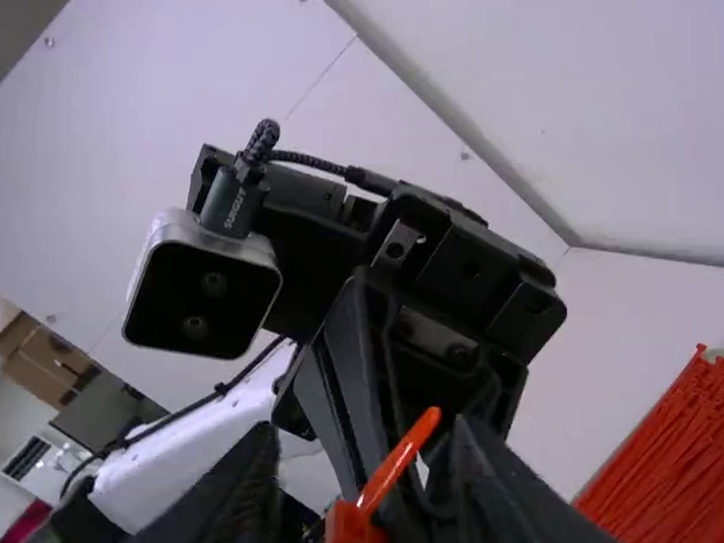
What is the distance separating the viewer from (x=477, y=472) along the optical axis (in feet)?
0.246

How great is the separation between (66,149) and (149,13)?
26.9 cm

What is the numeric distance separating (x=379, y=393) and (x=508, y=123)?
77.1 centimetres

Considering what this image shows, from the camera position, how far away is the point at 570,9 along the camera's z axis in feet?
1.635

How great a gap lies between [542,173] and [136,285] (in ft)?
2.736

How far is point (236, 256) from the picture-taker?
141mm

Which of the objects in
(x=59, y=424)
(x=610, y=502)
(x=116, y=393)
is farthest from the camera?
(x=116, y=393)

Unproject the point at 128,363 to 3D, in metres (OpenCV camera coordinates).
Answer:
(-0.437, 0.172, 0.848)

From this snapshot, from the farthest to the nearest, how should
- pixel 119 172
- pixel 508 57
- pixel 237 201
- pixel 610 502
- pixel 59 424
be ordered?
pixel 59 424
pixel 119 172
pixel 508 57
pixel 610 502
pixel 237 201

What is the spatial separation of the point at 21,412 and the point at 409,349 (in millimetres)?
5870

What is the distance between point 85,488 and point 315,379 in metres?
0.271

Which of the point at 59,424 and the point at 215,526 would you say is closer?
the point at 215,526

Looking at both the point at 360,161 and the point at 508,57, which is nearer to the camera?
the point at 508,57

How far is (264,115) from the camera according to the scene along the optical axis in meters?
0.819

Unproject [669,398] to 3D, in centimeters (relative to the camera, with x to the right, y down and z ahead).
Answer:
(37.3, 15.3, 54.3)

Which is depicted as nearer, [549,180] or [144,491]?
[144,491]

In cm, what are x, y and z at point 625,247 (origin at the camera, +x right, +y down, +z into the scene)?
(48.4, -4.5, 82.9)

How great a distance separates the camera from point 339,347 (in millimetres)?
136

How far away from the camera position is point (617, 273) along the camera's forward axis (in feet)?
2.579

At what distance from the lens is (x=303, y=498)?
3.067ft

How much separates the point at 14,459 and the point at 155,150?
5.685 meters

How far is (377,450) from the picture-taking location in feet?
0.350

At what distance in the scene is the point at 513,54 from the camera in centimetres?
62.6
